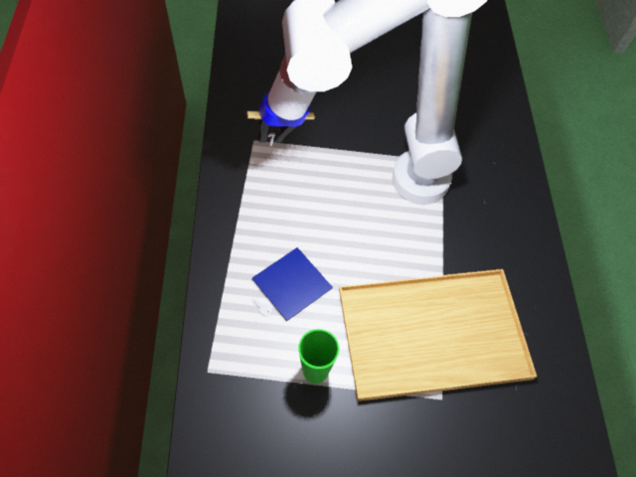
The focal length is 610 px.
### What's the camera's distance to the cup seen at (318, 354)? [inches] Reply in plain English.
Looks like 40.9 inches.

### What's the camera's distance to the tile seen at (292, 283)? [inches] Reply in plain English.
Looks like 44.1 inches.

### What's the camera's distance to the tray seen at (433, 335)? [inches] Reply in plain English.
Looks like 42.8 inches.

